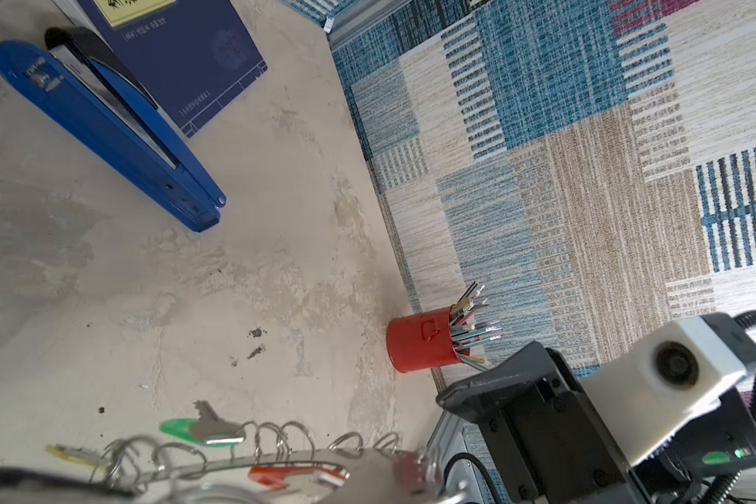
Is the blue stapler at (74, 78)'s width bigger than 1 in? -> yes
